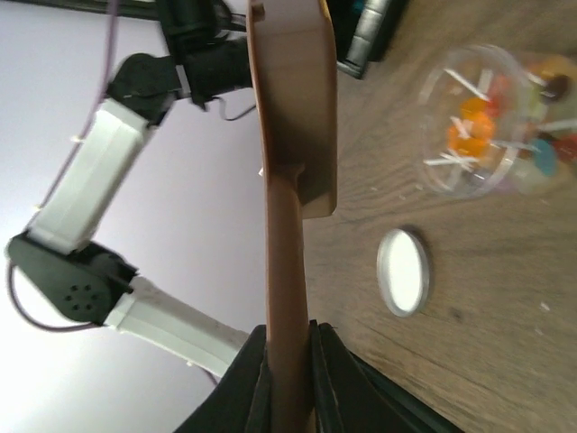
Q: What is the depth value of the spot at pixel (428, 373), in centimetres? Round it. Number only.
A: 31
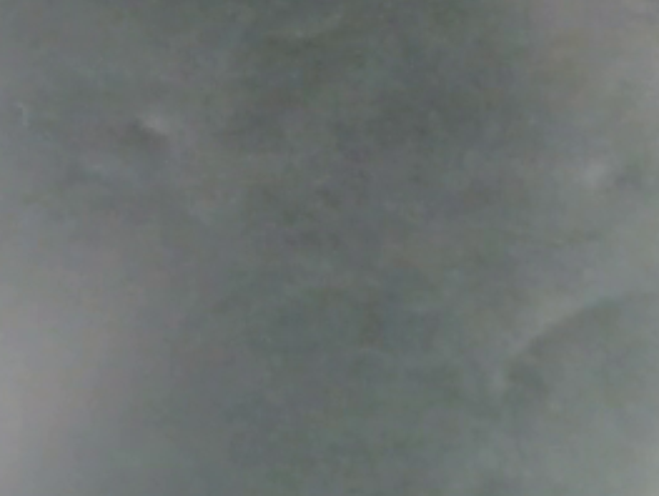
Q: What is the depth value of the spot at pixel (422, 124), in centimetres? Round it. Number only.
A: 7
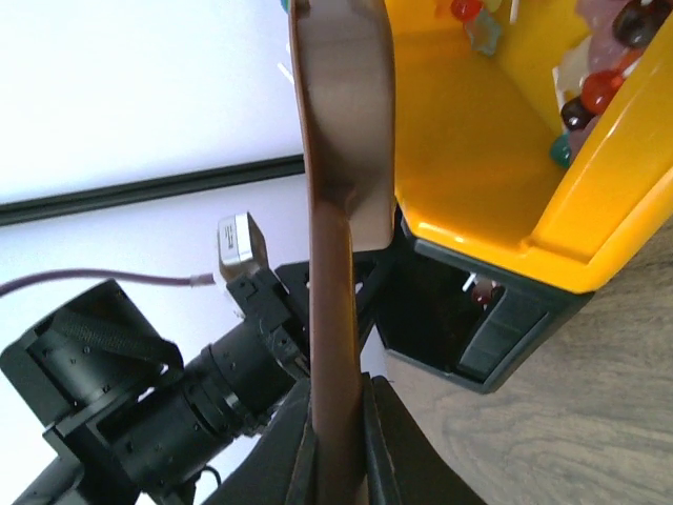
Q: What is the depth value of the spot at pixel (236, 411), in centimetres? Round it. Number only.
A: 24
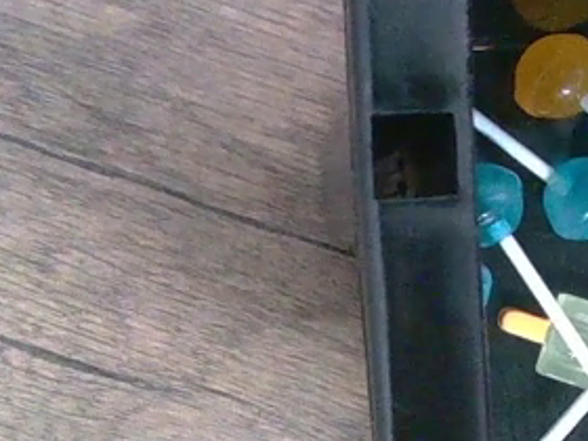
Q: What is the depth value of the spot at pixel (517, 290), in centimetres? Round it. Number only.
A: 14
